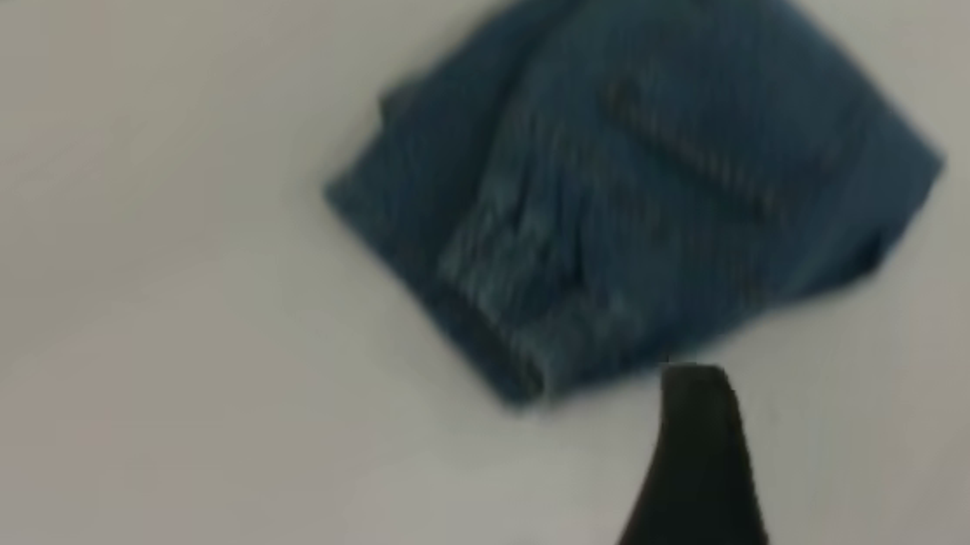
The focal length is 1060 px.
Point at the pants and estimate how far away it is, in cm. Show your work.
Location: (645, 159)
Edges: (452, 339), (811, 22)
Size in the image = sqrt((811 - 452)**2 + (339 - 22)**2) = 479 px
True size ~ 26.3 cm
Distance from the camera = focal length * true size / size in the image = 1060 * 26.3 / 479 = 58.2 cm
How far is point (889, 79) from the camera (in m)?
0.639
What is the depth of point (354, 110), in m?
0.613
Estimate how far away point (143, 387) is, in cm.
55.6
